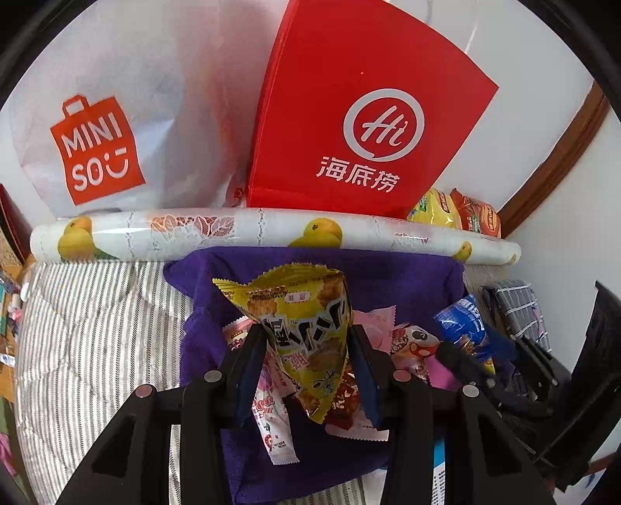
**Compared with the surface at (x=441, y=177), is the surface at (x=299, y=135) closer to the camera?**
Yes

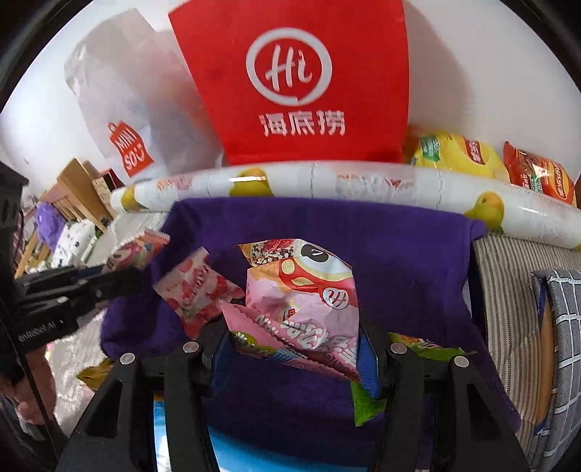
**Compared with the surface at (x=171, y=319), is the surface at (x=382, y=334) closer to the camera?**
Yes

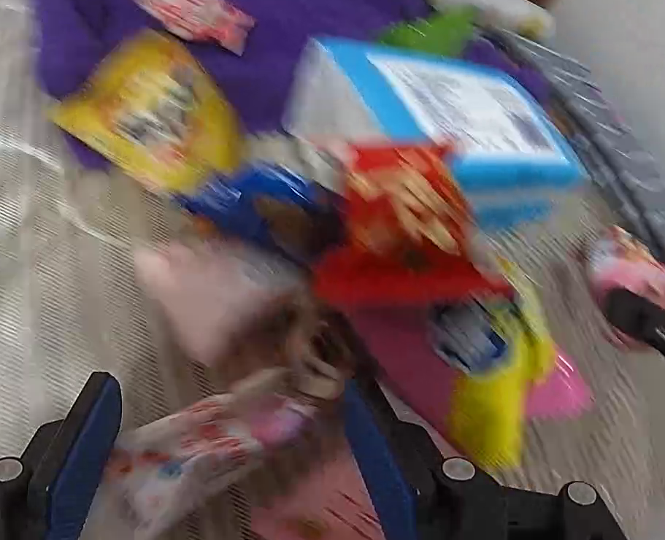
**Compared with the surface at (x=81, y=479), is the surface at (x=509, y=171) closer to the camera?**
No

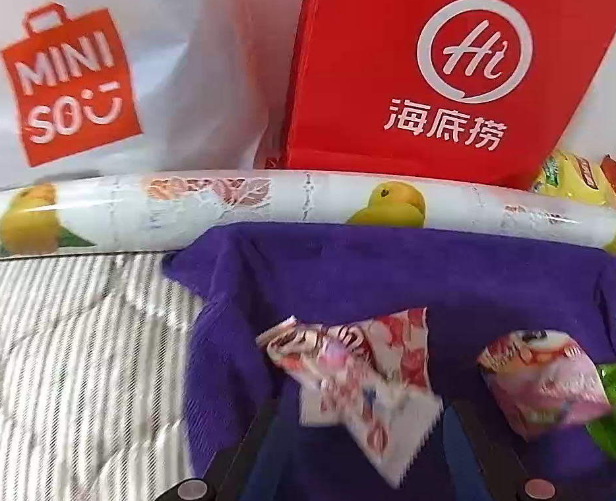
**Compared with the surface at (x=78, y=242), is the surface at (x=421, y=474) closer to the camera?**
Yes

